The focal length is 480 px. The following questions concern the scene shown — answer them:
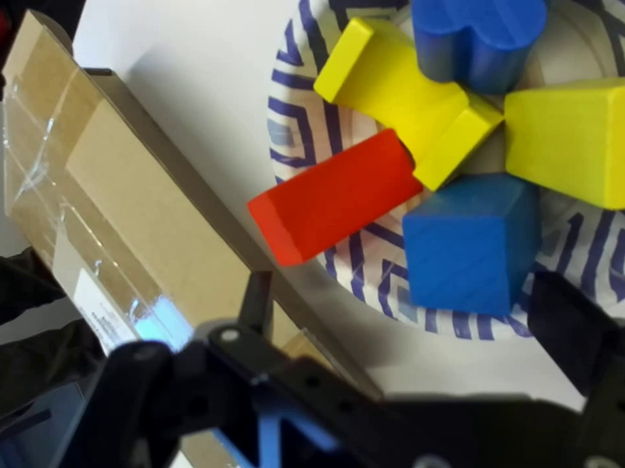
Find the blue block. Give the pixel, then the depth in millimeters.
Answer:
[463, 253], 134 millimeters

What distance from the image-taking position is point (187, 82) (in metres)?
0.266

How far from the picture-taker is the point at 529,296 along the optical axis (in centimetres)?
16.3

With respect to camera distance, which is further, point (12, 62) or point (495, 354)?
point (12, 62)

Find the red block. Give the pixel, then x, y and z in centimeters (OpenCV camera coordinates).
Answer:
(338, 195), at (0.9, -1.4, 17.0)

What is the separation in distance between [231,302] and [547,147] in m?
0.135

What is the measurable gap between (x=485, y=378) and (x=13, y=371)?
3.369ft

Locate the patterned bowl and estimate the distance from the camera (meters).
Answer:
[295,127], 0.192 meters

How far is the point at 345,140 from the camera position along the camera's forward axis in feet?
0.660

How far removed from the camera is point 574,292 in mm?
141

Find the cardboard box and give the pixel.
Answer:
[149,189]

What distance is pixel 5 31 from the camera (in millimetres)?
1695

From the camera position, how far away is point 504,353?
0.693 feet

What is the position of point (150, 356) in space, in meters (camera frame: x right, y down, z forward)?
(-0.035, 0.027, 0.104)

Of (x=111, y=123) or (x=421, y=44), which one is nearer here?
(x=421, y=44)

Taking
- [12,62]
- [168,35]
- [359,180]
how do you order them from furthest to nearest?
[168,35] → [12,62] → [359,180]

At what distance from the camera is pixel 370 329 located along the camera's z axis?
0.811ft

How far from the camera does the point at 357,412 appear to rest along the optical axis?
3.27 inches

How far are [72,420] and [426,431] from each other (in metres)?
2.778

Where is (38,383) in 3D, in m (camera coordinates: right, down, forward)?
(-0.567, 0.310, 0.985)

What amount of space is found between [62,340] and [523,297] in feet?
3.783
